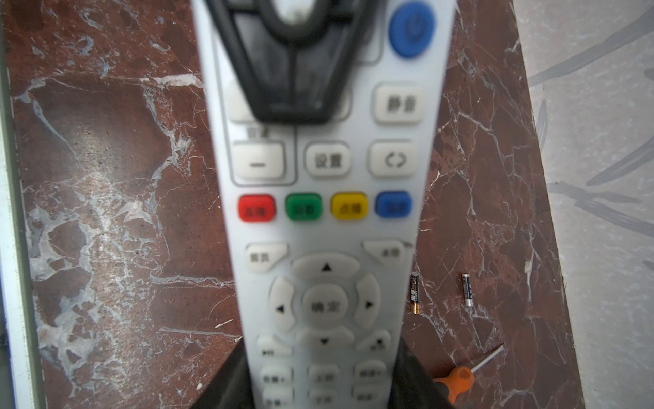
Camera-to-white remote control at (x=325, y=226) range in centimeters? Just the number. 5.5
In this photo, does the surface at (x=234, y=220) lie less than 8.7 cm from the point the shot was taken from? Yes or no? yes
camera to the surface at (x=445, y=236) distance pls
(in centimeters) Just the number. 32.9
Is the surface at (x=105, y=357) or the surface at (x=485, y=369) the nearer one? surface at (x=105, y=357)
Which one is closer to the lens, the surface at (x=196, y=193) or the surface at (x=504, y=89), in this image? surface at (x=196, y=193)
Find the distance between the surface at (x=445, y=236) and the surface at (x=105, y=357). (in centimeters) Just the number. 38.4
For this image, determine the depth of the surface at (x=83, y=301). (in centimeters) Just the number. 17.7
